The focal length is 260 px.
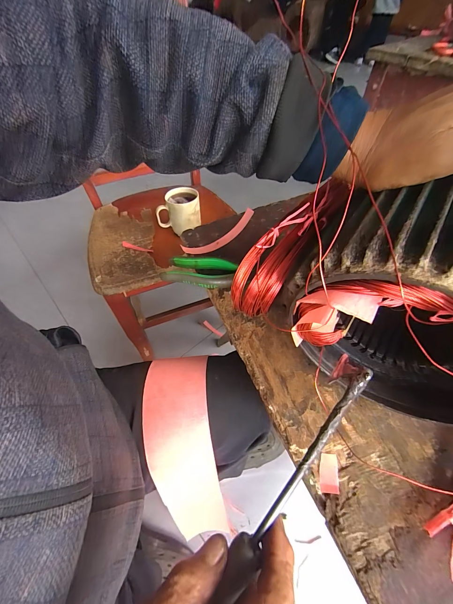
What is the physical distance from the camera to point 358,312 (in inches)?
7.07

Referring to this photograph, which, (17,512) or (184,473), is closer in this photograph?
(17,512)

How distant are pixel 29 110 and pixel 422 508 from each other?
0.425m

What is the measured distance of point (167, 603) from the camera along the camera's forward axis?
0.146 metres

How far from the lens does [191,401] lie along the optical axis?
37.3 cm

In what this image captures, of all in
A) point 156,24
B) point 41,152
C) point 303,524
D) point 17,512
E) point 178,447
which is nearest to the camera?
point 17,512

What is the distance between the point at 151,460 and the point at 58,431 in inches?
9.67

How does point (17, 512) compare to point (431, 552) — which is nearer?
point (17, 512)

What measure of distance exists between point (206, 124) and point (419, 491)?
1.165 ft

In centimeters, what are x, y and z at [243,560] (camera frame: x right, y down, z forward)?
(1.1, 16.1, 16.5)

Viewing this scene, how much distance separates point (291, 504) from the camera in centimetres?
72.8

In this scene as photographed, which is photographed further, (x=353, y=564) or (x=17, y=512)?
(x=353, y=564)

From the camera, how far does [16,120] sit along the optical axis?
0.180 m

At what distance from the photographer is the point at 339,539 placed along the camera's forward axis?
212 mm

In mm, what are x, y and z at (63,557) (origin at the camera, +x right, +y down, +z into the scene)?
(-105, 163, 169)

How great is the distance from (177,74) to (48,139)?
0.109 meters

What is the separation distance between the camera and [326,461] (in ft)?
0.812

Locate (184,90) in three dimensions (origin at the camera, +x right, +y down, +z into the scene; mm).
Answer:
(-31, -158, 199)

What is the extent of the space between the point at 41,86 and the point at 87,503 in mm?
290

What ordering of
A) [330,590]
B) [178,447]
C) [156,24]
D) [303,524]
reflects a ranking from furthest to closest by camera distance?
[303,524], [330,590], [178,447], [156,24]

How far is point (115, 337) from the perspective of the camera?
1125 millimetres

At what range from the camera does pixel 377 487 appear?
0.230 m

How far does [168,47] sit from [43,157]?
0.412ft
